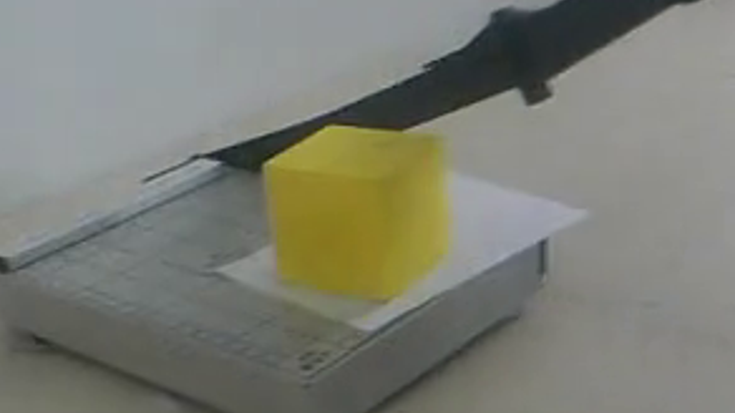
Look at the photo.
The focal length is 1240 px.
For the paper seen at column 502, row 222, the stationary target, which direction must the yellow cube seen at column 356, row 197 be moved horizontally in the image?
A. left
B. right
B
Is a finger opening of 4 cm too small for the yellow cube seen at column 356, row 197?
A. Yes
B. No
A
